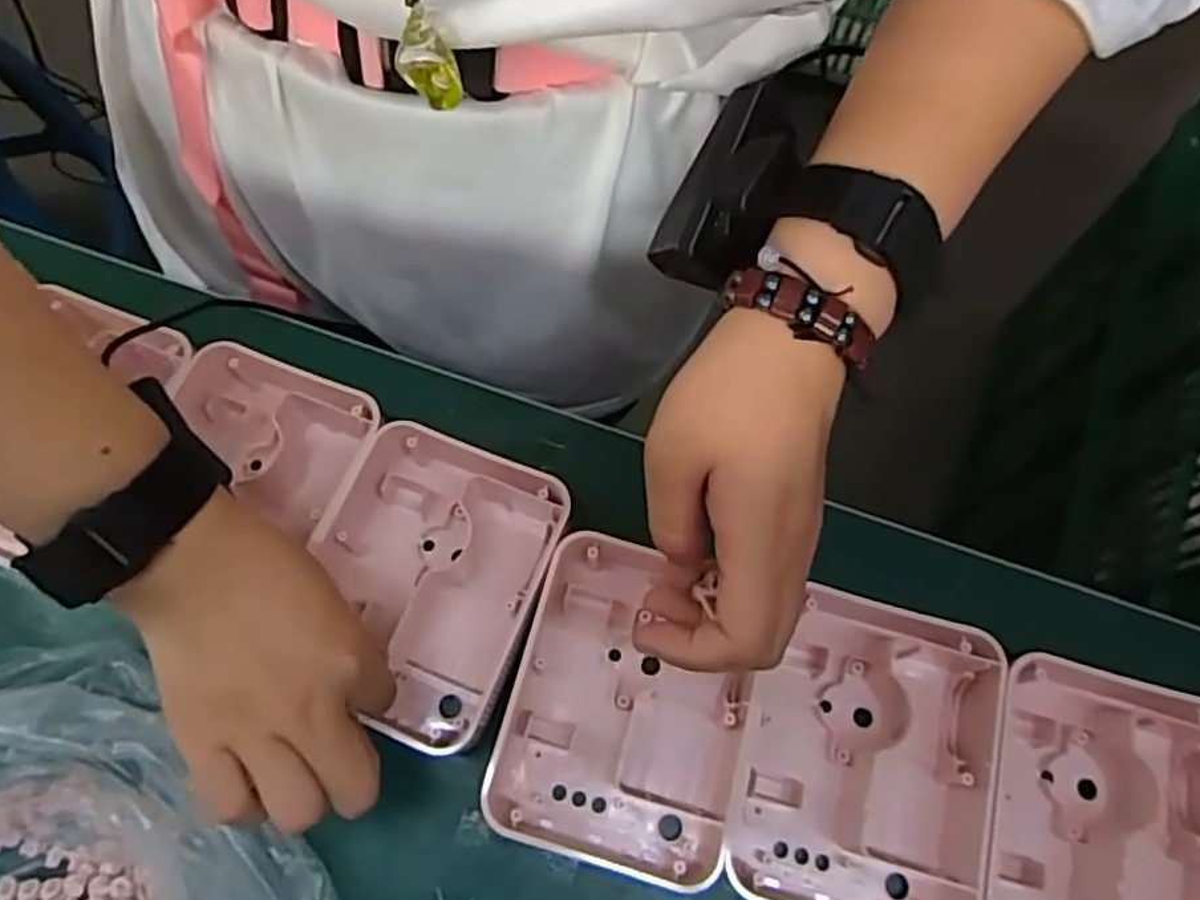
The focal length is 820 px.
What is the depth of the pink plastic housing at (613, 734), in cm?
36.0
